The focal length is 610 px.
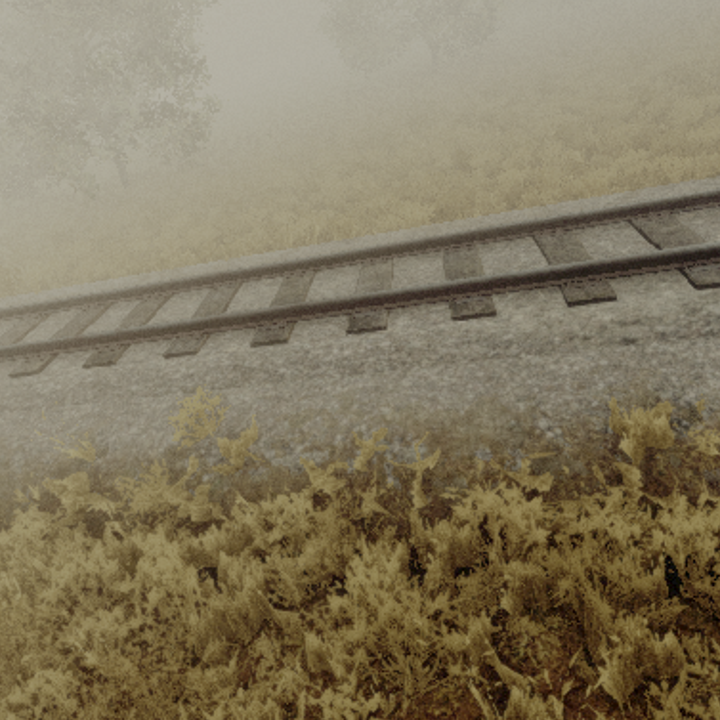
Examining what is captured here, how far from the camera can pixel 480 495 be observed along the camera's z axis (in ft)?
14.7

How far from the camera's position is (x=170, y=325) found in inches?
281

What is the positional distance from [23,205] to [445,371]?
74.7 ft

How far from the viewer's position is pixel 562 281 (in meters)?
6.49

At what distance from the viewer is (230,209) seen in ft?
48.2

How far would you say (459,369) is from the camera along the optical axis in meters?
5.84

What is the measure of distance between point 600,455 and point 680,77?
593 inches

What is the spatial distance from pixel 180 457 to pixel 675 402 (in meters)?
4.06

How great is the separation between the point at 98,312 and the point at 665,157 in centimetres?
872

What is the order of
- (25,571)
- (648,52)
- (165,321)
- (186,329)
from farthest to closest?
(648,52) > (165,321) > (186,329) > (25,571)

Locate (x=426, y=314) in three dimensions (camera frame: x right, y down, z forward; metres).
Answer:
(0.67, -0.51, 6.60)

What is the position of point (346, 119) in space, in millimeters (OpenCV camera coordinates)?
(-534, -8957, 22067)

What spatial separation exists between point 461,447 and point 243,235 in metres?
8.81

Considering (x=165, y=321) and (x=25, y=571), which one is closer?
(x=25, y=571)

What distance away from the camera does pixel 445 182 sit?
11776 millimetres

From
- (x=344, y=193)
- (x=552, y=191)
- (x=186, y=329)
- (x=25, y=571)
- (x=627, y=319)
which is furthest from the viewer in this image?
(x=344, y=193)

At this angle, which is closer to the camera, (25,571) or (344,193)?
(25,571)

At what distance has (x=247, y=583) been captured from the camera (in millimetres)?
4273

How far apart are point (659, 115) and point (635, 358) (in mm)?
10586

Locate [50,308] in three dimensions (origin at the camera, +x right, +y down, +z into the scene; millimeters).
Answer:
(-4847, -805, 8973)

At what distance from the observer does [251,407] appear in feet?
19.3

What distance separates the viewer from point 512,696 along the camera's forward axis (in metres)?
3.54

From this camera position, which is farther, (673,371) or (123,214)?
(123,214)
